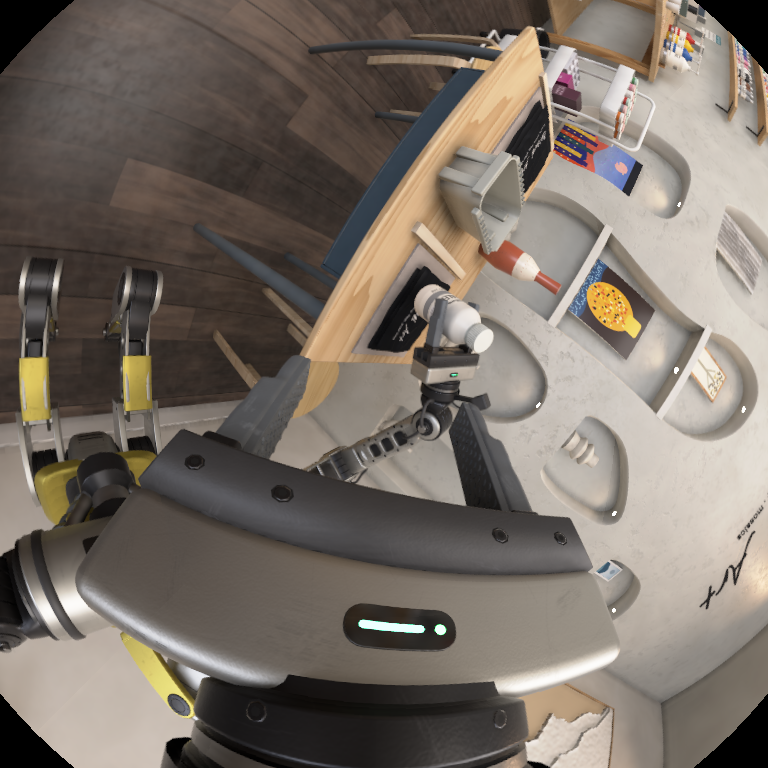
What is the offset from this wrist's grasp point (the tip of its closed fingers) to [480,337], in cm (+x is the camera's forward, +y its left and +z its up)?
(25.5, -13.9, 7.3)

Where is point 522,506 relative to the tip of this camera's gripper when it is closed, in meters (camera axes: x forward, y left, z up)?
(-0.063, -0.048, -0.036)

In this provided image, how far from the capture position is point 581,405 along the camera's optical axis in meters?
1.069

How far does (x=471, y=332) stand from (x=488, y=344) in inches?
1.44

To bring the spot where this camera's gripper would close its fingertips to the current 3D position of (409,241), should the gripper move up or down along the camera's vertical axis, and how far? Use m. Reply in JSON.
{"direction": "up", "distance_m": 0.255}

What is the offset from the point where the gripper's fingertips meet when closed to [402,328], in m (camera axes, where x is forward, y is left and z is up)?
(0.455, -0.038, 0.121)

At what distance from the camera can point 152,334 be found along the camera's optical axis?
88.0cm

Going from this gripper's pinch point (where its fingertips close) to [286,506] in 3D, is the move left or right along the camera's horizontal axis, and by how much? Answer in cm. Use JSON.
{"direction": "left", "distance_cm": 1.9}

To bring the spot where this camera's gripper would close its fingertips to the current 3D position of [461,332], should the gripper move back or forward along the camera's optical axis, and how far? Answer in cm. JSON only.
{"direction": "forward", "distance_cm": 27.5}

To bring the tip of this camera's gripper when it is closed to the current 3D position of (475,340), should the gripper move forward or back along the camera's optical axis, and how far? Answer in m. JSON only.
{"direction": "forward", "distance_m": 0.255}

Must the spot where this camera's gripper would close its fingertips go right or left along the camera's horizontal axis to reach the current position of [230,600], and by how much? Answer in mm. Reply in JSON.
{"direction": "left", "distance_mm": 23}

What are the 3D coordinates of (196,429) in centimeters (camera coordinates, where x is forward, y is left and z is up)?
(116.4, 85.8, -20.8)

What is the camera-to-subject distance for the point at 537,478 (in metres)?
1.170

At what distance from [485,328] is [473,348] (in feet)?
0.113

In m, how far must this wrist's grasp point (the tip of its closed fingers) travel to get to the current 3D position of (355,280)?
0.343

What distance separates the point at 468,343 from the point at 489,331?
1.43 inches

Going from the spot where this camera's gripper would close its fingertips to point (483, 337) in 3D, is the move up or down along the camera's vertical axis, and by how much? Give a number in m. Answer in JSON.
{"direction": "up", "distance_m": 0.074}

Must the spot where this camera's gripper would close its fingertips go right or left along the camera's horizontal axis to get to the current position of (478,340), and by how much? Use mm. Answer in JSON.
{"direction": "right", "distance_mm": 136}

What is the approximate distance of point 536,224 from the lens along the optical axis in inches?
47.98

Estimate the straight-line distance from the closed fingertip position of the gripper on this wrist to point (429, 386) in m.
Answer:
0.347
